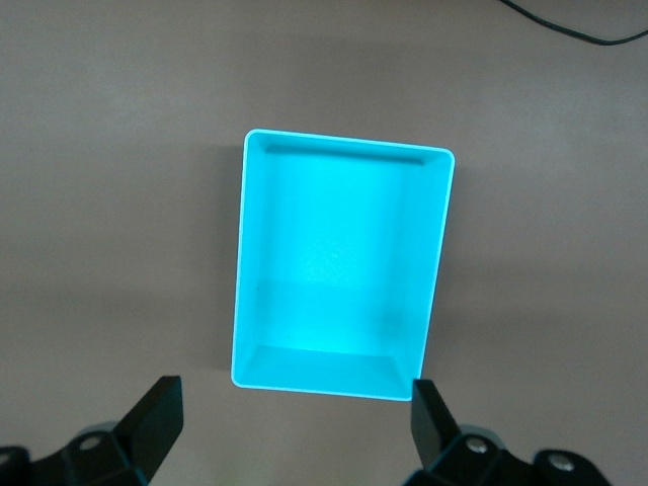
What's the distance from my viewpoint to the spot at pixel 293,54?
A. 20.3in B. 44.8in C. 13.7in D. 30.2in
A
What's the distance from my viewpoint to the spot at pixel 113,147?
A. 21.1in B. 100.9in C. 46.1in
A
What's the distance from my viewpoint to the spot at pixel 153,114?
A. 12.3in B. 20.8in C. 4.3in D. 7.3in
B
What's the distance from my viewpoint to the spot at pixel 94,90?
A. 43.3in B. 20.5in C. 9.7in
B
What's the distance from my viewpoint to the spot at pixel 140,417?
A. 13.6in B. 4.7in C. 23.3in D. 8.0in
B
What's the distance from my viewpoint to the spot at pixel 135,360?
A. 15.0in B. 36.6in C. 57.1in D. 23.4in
D
